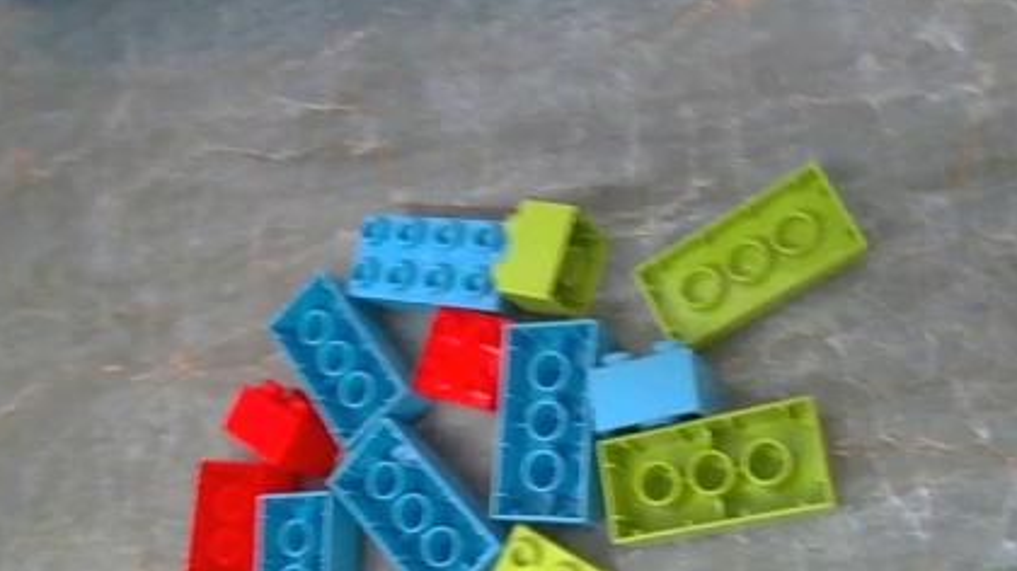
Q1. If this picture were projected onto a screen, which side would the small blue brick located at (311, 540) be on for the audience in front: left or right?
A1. left

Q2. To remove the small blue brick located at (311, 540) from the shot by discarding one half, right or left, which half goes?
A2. left

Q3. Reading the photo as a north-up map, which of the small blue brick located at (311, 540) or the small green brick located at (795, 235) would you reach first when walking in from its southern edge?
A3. the small blue brick

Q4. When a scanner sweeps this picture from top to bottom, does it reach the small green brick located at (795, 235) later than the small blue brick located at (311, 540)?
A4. no

